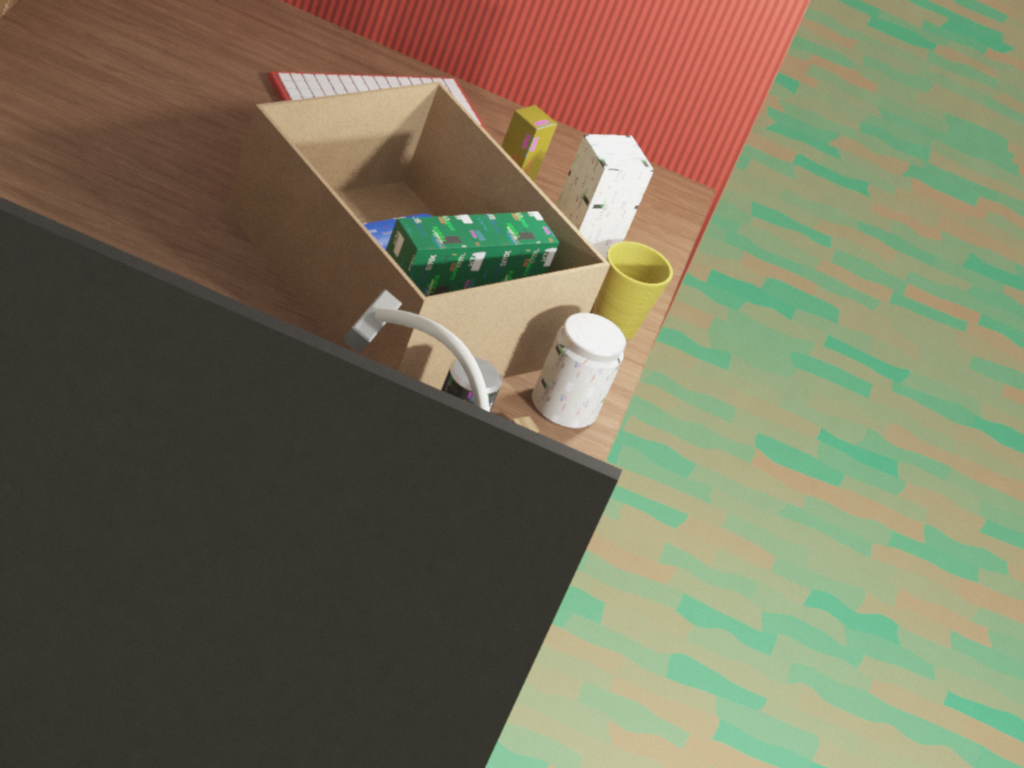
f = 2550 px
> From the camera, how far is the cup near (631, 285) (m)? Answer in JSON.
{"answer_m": 3.36}
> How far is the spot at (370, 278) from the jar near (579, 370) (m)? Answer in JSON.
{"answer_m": 0.29}
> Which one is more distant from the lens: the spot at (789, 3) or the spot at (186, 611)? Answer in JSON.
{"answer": "spot at (789, 3)"}
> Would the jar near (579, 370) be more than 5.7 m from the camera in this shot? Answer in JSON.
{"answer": false}
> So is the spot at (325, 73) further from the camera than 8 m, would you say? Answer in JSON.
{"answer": false}
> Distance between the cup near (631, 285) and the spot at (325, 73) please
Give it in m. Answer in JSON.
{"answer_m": 0.62}
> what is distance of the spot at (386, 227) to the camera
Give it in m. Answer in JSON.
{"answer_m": 3.34}
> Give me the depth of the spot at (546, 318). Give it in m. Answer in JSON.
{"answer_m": 3.25}
